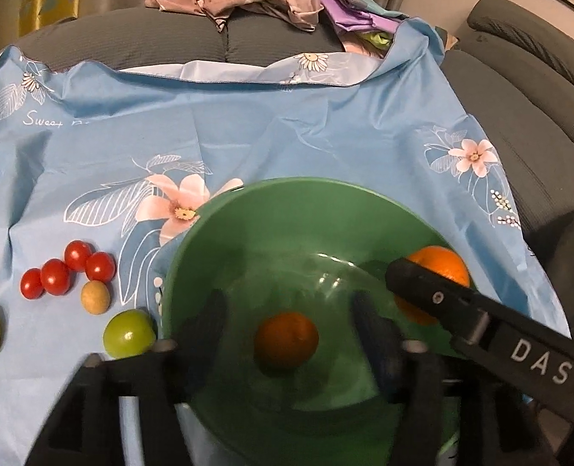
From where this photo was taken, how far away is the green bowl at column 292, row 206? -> The depth is 20.1 cm.
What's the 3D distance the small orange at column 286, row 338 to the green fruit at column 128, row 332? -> Around 10.6 cm.
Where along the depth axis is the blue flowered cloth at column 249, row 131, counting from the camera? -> Maybe 36.6 cm.
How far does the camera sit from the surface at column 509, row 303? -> Close to 25.5 cm.
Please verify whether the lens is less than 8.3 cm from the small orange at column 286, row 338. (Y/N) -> N
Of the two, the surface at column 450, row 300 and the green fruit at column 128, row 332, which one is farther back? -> I think the green fruit at column 128, row 332.
